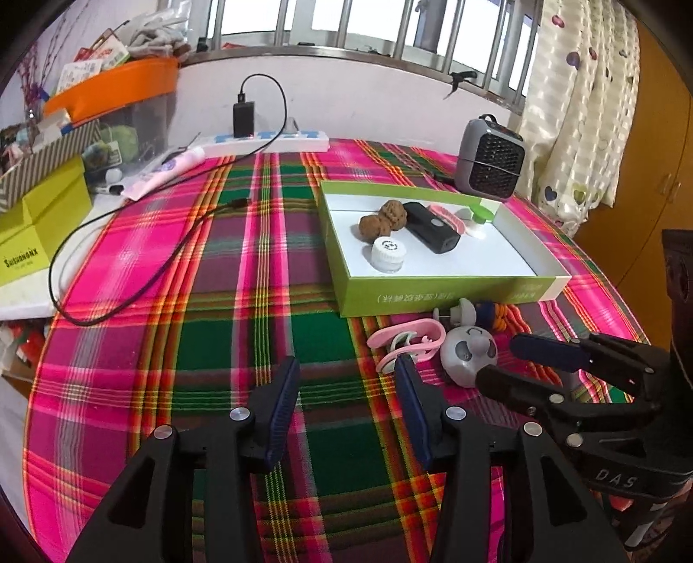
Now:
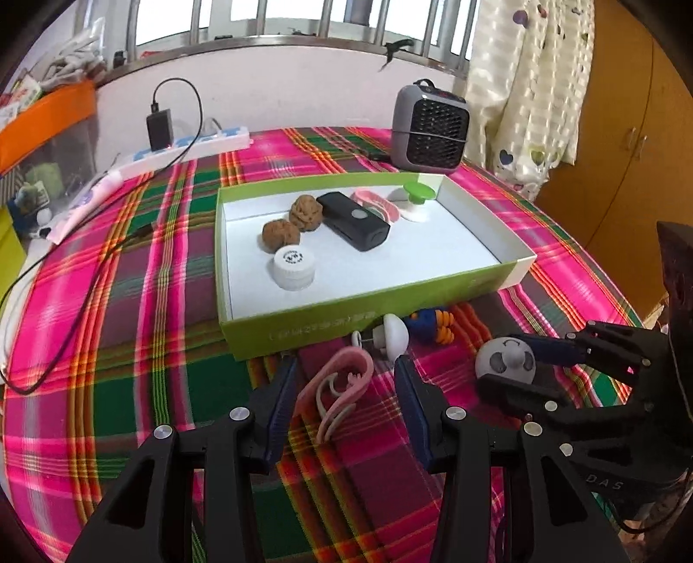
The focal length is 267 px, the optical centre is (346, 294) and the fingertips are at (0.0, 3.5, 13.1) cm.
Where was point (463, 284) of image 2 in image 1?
[514, 287]
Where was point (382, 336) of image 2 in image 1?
[458, 313]
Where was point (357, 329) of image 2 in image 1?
[438, 307]
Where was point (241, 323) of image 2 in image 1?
[358, 282]
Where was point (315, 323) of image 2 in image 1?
[412, 294]
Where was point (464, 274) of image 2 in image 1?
[519, 278]
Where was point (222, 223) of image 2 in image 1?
[328, 209]
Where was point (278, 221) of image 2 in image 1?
[374, 216]
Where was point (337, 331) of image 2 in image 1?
[425, 304]
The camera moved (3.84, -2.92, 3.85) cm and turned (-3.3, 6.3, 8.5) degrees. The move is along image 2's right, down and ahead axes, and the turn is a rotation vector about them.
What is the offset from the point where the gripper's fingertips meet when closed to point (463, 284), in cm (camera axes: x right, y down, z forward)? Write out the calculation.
Same point in image 1: (514, 287)
Lens distortion: too large to triangulate
Depth ≈ 16.2 cm
Right of the camera ≈ 7.6 cm
Down from the camera ≈ -0.7 cm
From the fingertips = (right, down, depth) - fingertips = (7.6, -0.7, 16.2) - (0.0, 3.5, 13.1) = (7.6, -4.2, 3.1) cm
Between the fingers? no
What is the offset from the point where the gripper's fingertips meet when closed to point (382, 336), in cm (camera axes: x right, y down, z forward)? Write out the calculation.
Same point in image 1: (458, 313)
Lens distortion: small
Without the rotation = (458, 313) rotated by (3.3, -6.3, -8.5) degrees = (425, 283)
Shift in y = 283 - 336 = -53 px
Pixels from centre = 283 - 294 = -11 px
Depth = (focal length · move down - pixels from centre · move ahead) / shift = (267 · (-2.92) - (-11) · 3.85) / (-53) = (-779.64 - (-42.35)) / (-53) = -737.29 / (-53) = 13.9 cm
Right of the camera = (x - centre x) · depth / focal length = (382 - 346) · 13.9 / 267 = 1.9 cm
Down from the camera = (y - centre y) · depth / focal length = (336 - 294) · 13.9 / 267 = 2.2 cm
From the fingertips = (right, down, depth) - fingertips = (1.9, 2.2, 13.9) - (0.0, 3.5, 13.1) = (1.9, -1.3, 0.8) cm
Between the fingers? maybe
